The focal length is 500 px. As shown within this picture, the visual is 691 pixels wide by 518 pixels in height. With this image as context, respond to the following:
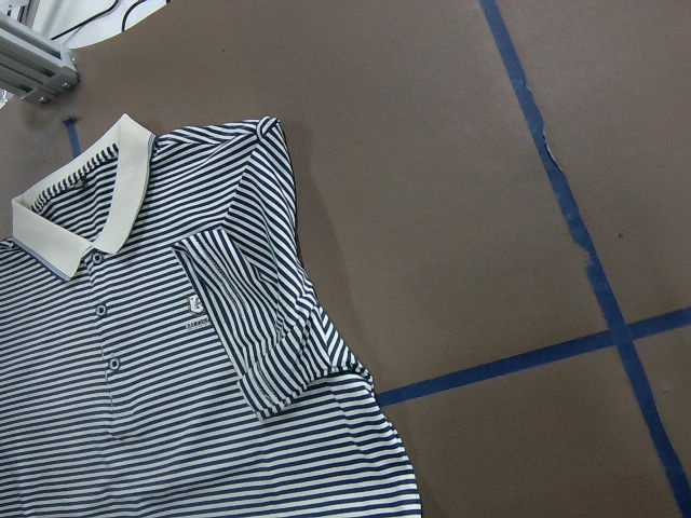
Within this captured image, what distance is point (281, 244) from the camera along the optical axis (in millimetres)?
375

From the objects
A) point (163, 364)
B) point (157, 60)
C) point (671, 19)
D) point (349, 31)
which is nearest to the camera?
point (671, 19)

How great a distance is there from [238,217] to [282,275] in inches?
2.96

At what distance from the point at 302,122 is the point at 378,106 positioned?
65mm

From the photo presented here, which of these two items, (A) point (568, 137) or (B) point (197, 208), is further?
(B) point (197, 208)

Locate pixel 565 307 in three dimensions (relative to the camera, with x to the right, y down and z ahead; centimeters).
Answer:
(13.9, 3.2, 31.8)

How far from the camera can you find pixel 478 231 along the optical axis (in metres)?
0.344

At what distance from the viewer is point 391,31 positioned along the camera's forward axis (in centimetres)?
38.6

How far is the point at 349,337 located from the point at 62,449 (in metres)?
0.301

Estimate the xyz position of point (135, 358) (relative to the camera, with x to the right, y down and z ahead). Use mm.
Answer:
(-184, 88, 435)

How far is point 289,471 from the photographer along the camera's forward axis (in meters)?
0.370

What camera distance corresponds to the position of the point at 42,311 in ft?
1.588

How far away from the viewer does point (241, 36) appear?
0.439 metres

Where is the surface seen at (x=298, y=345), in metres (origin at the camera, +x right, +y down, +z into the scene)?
(-0.035, 0.064, 0.359)

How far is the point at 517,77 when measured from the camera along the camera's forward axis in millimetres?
346

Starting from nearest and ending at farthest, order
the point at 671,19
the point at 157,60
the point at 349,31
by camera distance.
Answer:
1. the point at 671,19
2. the point at 349,31
3. the point at 157,60

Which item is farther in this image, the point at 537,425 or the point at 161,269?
the point at 161,269

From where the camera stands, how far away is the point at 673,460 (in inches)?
11.33

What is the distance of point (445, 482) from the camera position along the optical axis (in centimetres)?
33.3

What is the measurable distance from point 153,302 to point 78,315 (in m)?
0.088

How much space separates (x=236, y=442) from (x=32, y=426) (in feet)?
0.753

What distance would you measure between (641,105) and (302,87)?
246 millimetres

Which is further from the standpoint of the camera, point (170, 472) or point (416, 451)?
point (170, 472)
